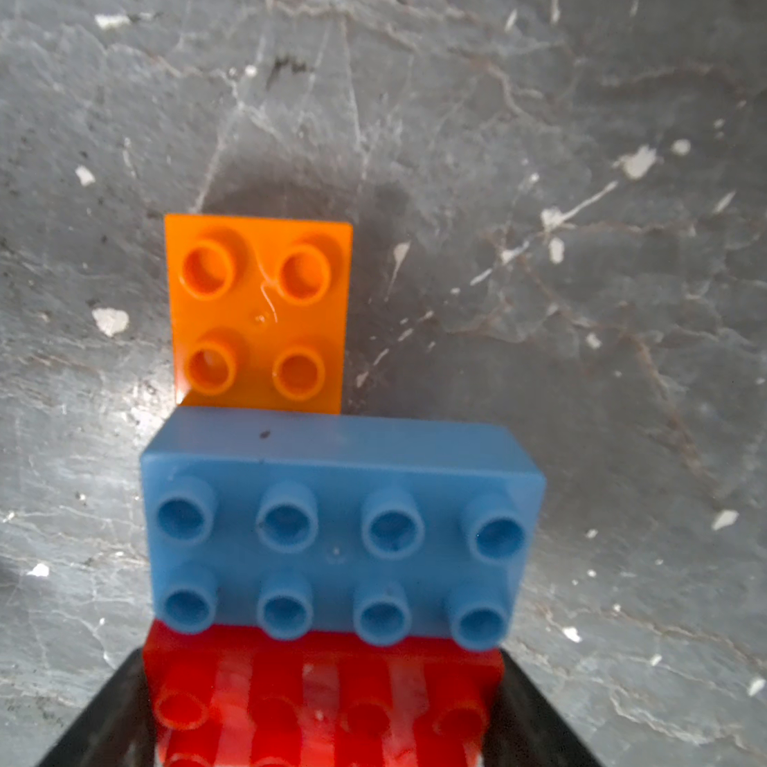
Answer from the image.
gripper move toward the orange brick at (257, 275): 1.2cm to the left, then 7.1cm up, then 1.8cm forward
